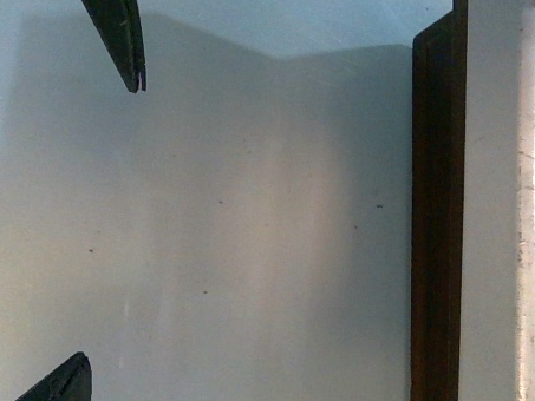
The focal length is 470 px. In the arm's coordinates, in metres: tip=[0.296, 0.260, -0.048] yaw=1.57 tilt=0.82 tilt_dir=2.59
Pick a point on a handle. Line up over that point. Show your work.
Handle: at (497, 270)
Spot straight below the gripper: (115, 346)
Error right in the image ~ 0.020 m
Error up in the image ~ 0.018 m
Image right, in the arm's axes = (cos(yaw), sin(yaw)) = (cos(1.57), sin(1.57)) = (0.001, 1.000)
Image up, in the arm's axes = (-sin(yaw), cos(yaw)) = (-1.000, 0.001)
Move = error right * image right + error up * image up = 0.020 * (0.001, 1.000) + 0.018 * (-1.000, 0.001) = (-0.018, 0.020) m
New position = tip + move = (0.296, 0.260) + (-0.018, 0.020) = (0.278, 0.280) m
Distance to move = sqrt((-0.018)**2 + 0.020**2) = 0.027 m
Lined up to begin with (within 0.02 m)? 0.027 >= 0.02, so no
